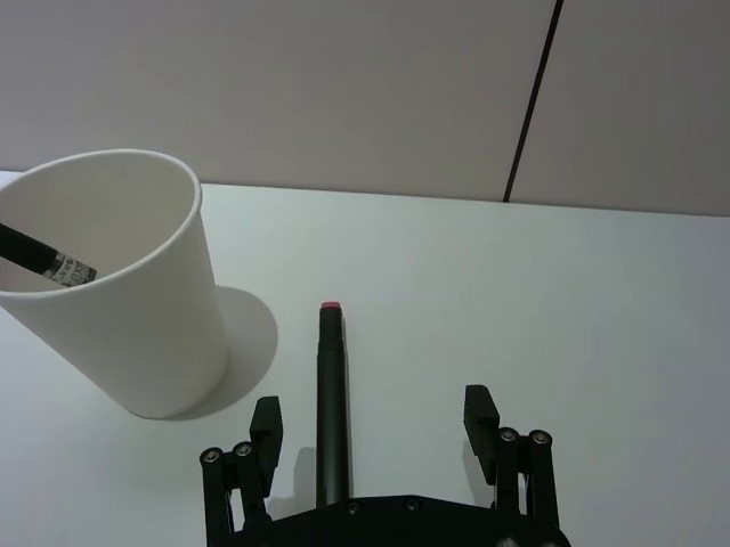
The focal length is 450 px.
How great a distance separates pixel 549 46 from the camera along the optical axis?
26.9 centimetres

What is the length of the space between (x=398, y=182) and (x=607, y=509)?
24.9 cm

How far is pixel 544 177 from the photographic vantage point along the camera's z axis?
33.5 cm

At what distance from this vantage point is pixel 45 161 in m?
0.375

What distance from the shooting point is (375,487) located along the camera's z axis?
21.7 cm

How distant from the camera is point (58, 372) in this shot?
0.834 feet

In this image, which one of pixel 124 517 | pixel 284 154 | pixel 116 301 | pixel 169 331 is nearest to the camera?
pixel 116 301

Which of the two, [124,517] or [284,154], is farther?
[284,154]

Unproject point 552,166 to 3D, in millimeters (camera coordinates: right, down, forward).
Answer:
(139, -79, 328)

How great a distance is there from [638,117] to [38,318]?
34.6cm

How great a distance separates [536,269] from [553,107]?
108 millimetres

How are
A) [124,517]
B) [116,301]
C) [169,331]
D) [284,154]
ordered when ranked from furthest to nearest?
[284,154]
[124,517]
[169,331]
[116,301]

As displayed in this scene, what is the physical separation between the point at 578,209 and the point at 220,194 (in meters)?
0.285

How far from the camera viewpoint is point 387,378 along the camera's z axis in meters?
0.255

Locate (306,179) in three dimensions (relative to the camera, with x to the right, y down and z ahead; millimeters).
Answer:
(-45, -76, 362)

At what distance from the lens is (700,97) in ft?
0.917

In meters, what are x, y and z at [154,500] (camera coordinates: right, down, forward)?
(-0.099, 0.108, 0.212)

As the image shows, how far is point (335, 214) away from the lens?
34.6cm

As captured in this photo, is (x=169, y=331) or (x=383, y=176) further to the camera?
(x=383, y=176)

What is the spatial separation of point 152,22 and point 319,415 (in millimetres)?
267

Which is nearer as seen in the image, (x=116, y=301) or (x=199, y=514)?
(x=116, y=301)

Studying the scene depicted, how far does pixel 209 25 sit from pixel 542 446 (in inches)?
11.79

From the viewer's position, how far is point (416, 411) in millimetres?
243
